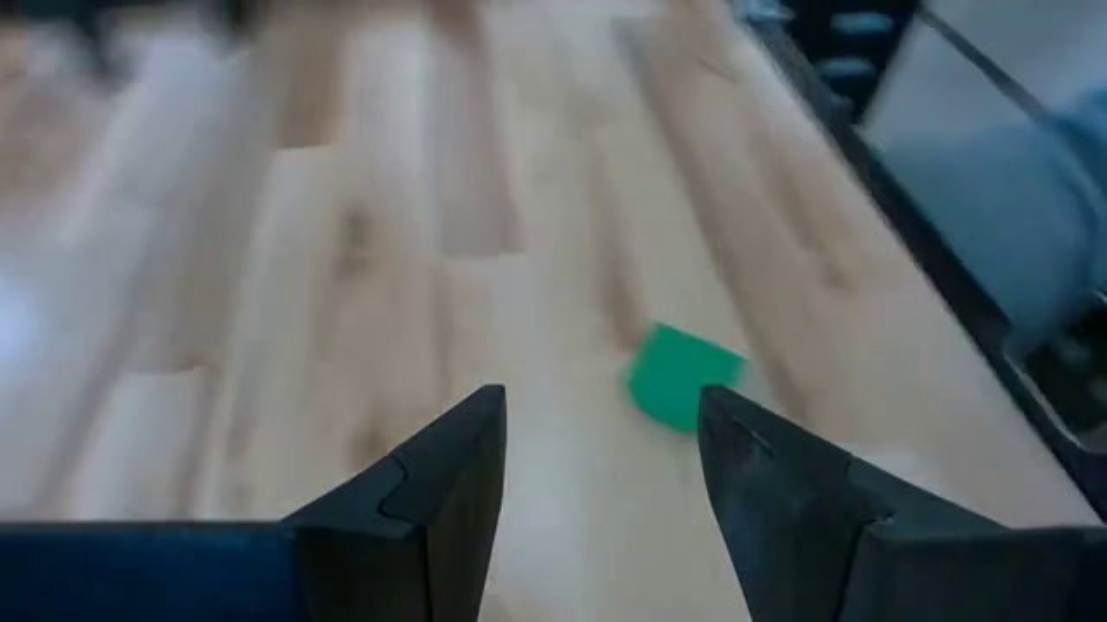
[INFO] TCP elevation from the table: 4 inches
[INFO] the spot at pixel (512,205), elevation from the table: 0 inches
